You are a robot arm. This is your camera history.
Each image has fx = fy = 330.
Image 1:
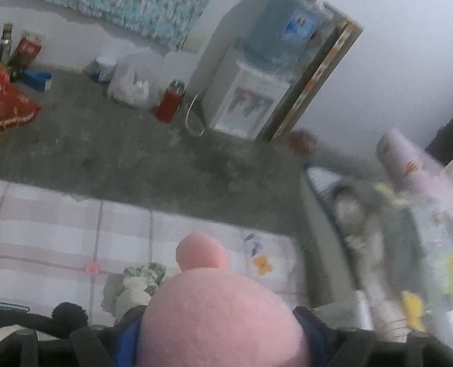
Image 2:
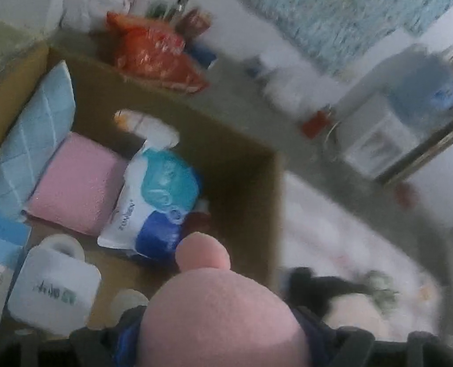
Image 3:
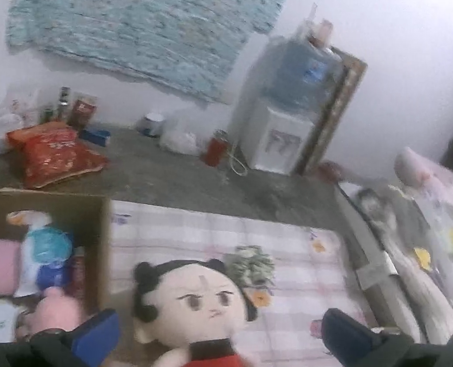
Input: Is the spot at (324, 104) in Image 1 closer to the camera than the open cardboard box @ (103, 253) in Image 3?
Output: no
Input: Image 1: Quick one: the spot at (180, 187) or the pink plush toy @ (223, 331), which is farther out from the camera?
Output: the spot at (180, 187)
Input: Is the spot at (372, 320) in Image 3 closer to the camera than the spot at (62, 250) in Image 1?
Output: no
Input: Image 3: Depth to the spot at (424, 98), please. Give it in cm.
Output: ~202.0 centimetres
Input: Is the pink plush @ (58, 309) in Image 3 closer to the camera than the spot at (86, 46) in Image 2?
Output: yes
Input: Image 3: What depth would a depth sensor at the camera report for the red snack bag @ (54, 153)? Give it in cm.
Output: ~126.0 centimetres
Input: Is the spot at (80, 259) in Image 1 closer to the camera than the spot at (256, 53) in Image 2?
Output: yes
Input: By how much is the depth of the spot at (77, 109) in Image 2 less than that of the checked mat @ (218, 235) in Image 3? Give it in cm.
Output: 31.9 centimetres
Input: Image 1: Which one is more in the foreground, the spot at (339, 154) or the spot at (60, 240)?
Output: the spot at (60, 240)
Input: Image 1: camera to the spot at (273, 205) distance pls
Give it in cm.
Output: ~140.7 centimetres
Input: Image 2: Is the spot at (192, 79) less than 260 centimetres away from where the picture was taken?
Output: yes
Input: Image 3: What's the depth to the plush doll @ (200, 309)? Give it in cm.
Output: ~39.1 centimetres
